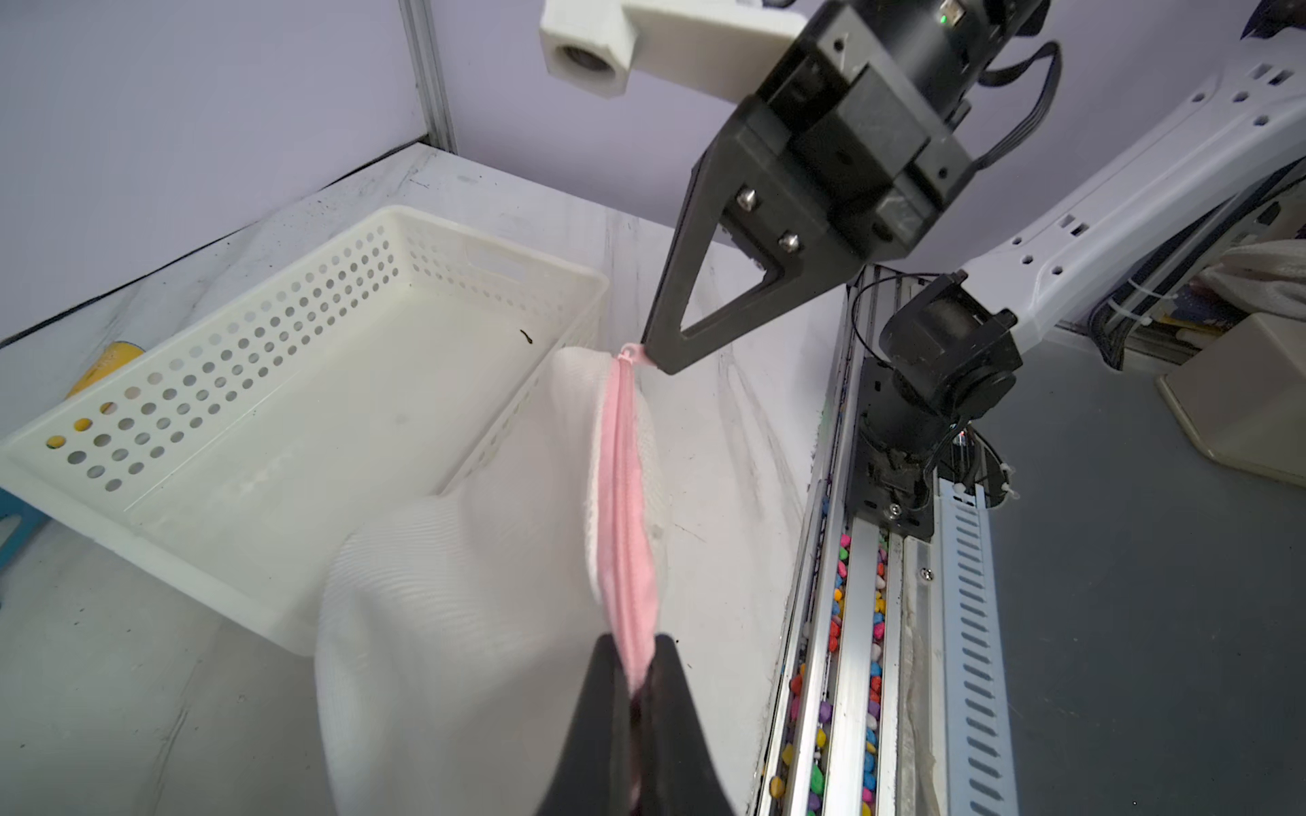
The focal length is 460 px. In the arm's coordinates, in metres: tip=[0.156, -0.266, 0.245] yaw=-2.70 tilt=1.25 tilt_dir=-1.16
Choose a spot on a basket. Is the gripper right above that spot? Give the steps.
Basket: at (332, 400)
Going straight down, the gripper lands at: (643, 661)
Error right in the image ≈ -0.260 m
Error up in the image ≈ 0.259 m
Image right, in the arm's axes = (cos(yaw), sin(yaw)) = (cos(-2.70), sin(-2.70)) = (-0.904, -0.427)
Image up, in the arm's axes = (-sin(yaw), cos(yaw)) = (0.427, -0.904)
Move = error right * image right + error up * image up = -0.260 * (-0.904, -0.427) + 0.259 * (0.427, -0.904) = (0.346, -0.123) m
Target = tip + move = (0.156, -0.266) + (0.346, -0.123) = (0.502, -0.389) m
Distance to move = sqrt(0.346^2 + (-0.123)^2) = 0.367 m
Lined up (within 0.02 m)? 0.367 >= 0.02, so no
